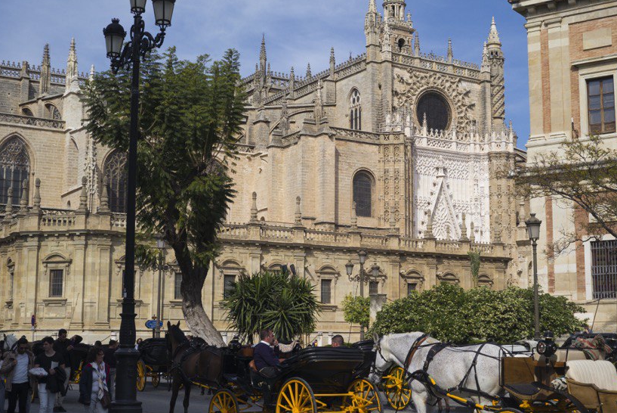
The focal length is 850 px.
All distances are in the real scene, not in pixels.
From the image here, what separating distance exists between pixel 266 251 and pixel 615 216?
25.7 metres

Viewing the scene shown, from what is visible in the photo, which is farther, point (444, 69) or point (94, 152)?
point (444, 69)

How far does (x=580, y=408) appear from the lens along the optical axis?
7.99 m

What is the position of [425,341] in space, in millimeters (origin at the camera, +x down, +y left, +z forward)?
(1720, -1493, 10793)

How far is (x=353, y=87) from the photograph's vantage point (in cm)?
6350

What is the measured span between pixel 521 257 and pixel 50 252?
96.0 ft

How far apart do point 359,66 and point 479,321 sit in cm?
4351

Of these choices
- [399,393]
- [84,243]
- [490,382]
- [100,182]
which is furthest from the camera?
[100,182]

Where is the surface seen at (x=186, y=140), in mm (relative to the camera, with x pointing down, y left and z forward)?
(-1877, 3457, 24544)

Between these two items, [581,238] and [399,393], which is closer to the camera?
[399,393]

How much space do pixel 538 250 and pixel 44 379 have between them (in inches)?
717

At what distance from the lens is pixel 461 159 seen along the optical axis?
206 ft

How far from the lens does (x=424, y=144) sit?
61.2m

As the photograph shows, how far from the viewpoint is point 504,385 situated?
9140 mm

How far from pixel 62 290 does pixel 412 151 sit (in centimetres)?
2858

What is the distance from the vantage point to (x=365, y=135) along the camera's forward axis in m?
58.6

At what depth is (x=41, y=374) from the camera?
14.3m

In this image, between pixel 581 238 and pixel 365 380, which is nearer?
pixel 365 380

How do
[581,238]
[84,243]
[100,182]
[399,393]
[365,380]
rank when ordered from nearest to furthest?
[365,380] → [399,393] → [581,238] → [84,243] → [100,182]

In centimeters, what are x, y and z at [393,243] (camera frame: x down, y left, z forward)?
(209, -484, 4855)

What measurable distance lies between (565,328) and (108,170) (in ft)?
126

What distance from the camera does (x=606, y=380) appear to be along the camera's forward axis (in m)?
8.42

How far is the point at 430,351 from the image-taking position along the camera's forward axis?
10.5 metres
